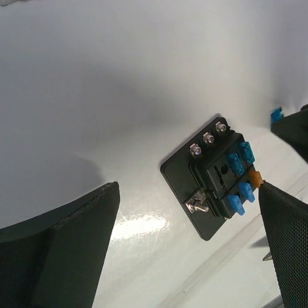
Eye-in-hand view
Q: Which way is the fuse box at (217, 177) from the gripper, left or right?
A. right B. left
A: A
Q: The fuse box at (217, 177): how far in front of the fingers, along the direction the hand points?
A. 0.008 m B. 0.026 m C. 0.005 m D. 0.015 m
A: B
